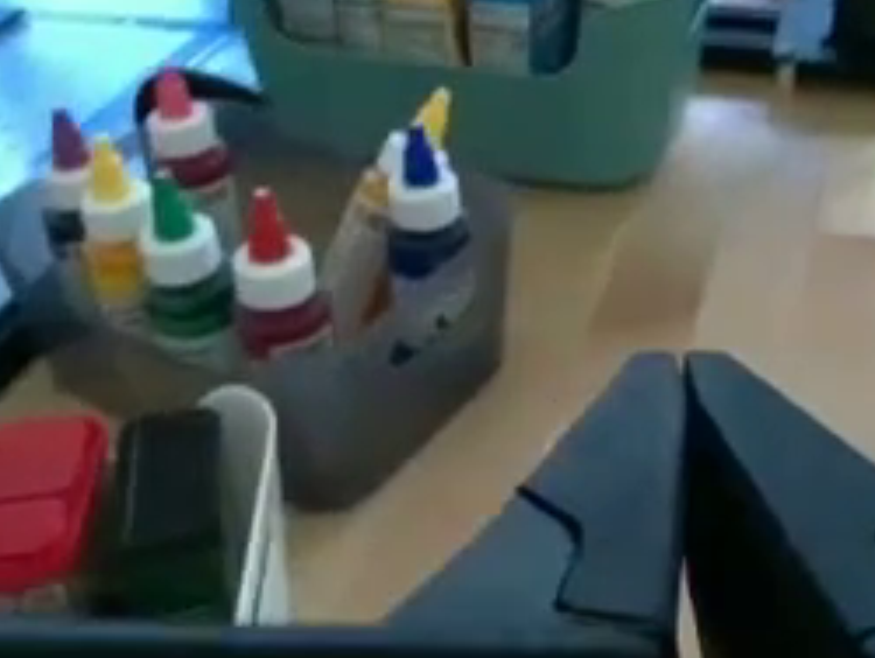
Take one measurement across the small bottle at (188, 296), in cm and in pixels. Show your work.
Actual span ≈ 6.5 cm
Edge pixels: (180, 189), (193, 363)
Apparent span = √((193 - 180)² + (363 - 189)²) = 174 px
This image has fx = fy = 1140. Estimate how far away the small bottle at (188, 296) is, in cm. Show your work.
Distance from the camera = focal length · actual span / apparent span = 1140 · 6.5 / 174 = 42.6 cm
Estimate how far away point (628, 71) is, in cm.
58.8
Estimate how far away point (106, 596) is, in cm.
31.5
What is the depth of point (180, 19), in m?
3.11
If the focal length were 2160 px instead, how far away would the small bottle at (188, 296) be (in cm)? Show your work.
Distance from the camera = focal length · actual span / apparent span = 2160 · 6.5 / 174 = 80.7 cm
